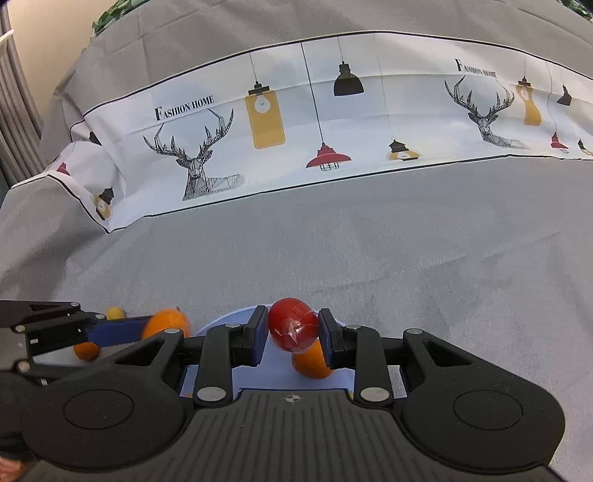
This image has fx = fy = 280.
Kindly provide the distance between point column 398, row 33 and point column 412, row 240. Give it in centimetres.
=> about 40.1 cm
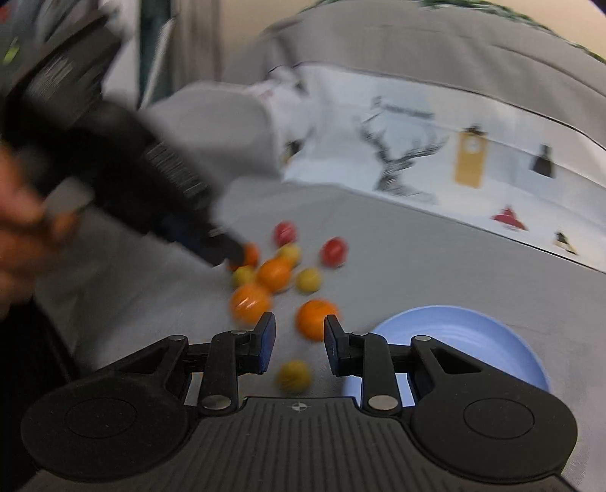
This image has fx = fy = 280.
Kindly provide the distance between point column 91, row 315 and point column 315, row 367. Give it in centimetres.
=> about 24.7 cm
